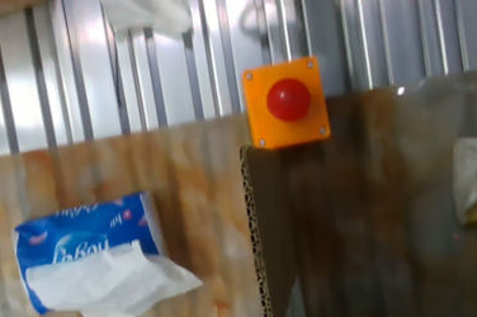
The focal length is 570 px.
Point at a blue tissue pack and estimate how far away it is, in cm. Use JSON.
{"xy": [60, 237], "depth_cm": 56.4}
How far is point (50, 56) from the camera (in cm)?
60.2
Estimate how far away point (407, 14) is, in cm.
59.9
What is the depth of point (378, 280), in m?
0.613
